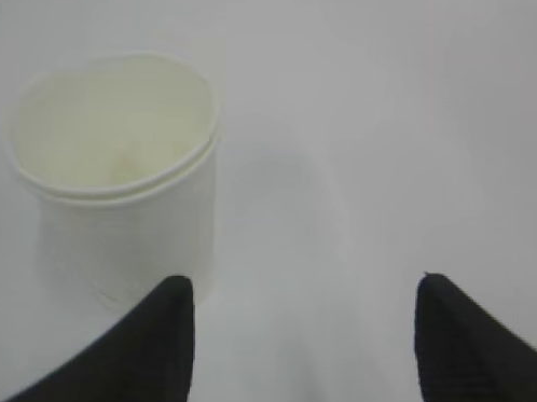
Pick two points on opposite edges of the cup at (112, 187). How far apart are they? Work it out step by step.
True size ≈ 9.4 cm
Edge pixels: (112, 57), (112, 306)
Size in the image = 306 - 57 = 249 px
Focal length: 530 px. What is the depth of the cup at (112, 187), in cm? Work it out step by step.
Distance = focal length × true size / size in the image = 530 × 9.4 / 249 = 20.0 cm
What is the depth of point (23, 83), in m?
0.326
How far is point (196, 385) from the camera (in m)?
0.195
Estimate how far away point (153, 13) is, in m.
0.397
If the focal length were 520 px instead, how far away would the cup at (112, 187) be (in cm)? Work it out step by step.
Distance = focal length × true size / size in the image = 520 × 9.4 / 249 = 19.6 cm
